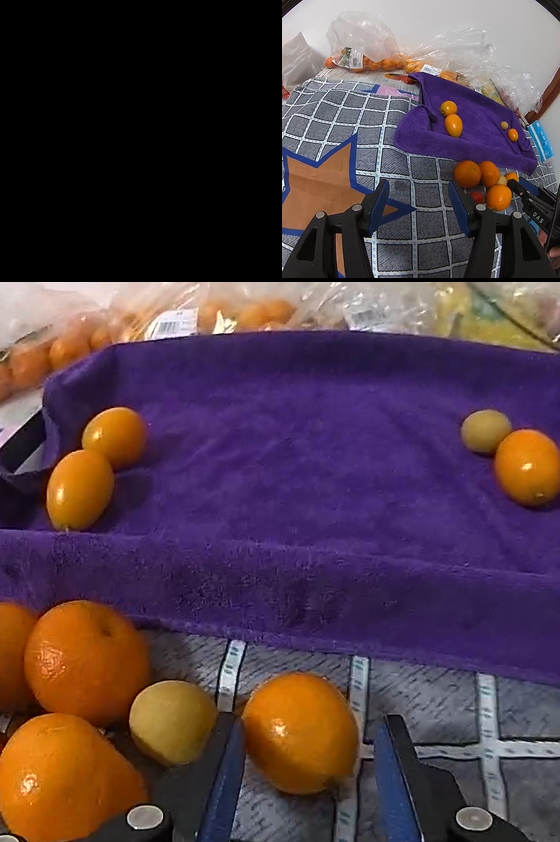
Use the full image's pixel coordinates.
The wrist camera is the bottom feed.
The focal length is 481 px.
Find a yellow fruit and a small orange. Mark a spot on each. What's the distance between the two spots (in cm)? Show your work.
Yellow fruit: at (172, 722), depth ≈ 12.7 cm
Small orange: at (300, 735), depth ≈ 11.8 cm
Gap in the image plane ≈ 3.6 cm
Depth gap = 12.7 - 11.8 = 0.9 cm
Total distance = √(gap in the image plane² + depth gap²) = √(3.6² + 0.9²) = 3.7 cm
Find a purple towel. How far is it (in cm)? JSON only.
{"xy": [340, 482], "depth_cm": 21.5}
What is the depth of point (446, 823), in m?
0.073
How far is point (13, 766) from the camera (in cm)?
10.0
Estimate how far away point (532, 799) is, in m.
0.120
